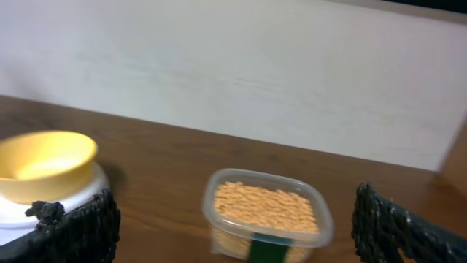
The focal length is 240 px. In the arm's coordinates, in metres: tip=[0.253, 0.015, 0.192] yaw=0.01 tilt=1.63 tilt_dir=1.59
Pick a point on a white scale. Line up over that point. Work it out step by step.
White scale: at (18, 223)
Where the gripper would land: below the picture
Offset right in the picture ≈ -0.221 m
Offset up in the picture ≈ 0.132 m
Picture right, in the arm's axes = (cos(yaw), sin(yaw)) = (cos(0.01), sin(0.01)) = (1.000, 0.010)
Picture up, in the arm's axes = (-sin(yaw), cos(yaw)) = (-0.010, 1.000)
Move = offset right × picture right + offset up × picture up = -0.221 × (1.000, 0.010) + 0.132 × (-0.010, 1.000) = (-0.222, 0.130) m
Goal = tip + move = (0.253, 0.015) + (-0.222, 0.130) = (0.031, 0.145) m
Distance to move = √((-0.222)² + 0.130²) = 0.257 m
Lined up to begin with (within 0.02 m)? 0.257 ≥ 0.02, so no
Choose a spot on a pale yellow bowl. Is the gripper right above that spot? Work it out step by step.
Pale yellow bowl: at (46, 157)
Where the gripper would land: below the picture
Offset right in the picture ≈ -0.253 m
Offset up in the picture ≈ 0.224 m
Picture right, in the arm's axes = (cos(yaw), sin(yaw)) = (cos(0.01), sin(0.01)) = (1.000, 0.010)
Picture up, in the arm's axes = (-sin(yaw), cos(yaw)) = (-0.010, 1.000)
Move = offset right × picture right + offset up × picture up = -0.253 × (1.000, 0.010) + 0.224 × (-0.010, 1.000) = (-0.255, 0.221) m
Goal = tip + move = (0.253, 0.015) + (-0.255, 0.221) = (-0.002, 0.236) m
Distance to move = √((-0.255)² + 0.221²) = 0.337 m
Lined up (within 0.02 m)? 0.337 ≥ 0.02, so no
